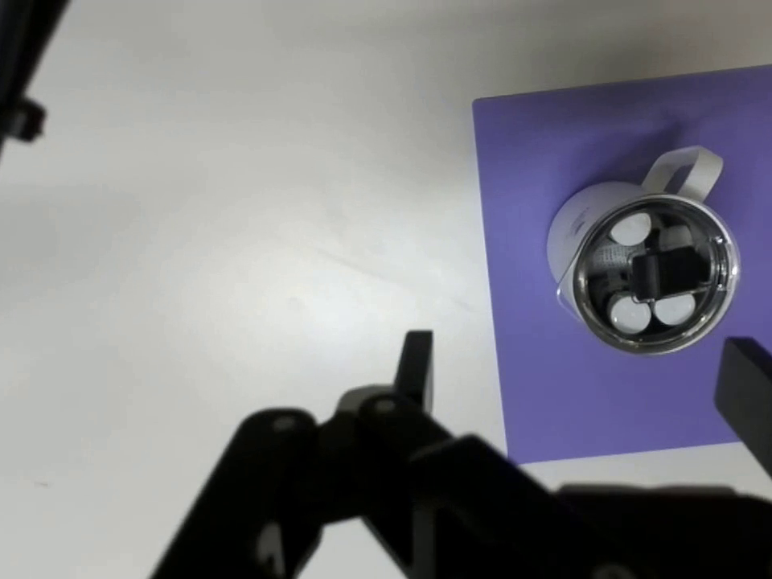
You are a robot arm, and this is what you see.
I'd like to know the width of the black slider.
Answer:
About 2.3 centimeters across.
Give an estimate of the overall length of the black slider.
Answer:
That's around 4.0 centimeters.
